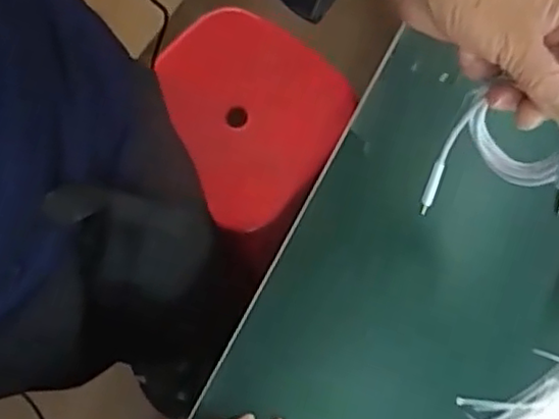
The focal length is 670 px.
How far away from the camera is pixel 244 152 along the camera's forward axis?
0.959m

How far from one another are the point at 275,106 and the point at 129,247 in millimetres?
459

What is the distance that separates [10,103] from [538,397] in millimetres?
464

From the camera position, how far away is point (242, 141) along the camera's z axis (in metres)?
0.964

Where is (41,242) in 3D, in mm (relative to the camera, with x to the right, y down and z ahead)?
(-155, 21, 450)

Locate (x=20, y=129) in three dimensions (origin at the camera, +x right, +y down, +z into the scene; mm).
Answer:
(-147, -46, 393)

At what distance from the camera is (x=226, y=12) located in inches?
39.66

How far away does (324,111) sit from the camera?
0.952 meters

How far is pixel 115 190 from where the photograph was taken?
1.690 ft

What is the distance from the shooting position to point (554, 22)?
369mm

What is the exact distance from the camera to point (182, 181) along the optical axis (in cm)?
62.1

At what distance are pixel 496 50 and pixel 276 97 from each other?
0.622 meters

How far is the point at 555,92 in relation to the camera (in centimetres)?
37.0

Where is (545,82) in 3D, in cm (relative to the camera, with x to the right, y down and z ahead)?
(15.1, -7.2, 36.9)

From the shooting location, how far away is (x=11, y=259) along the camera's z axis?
0.420 meters
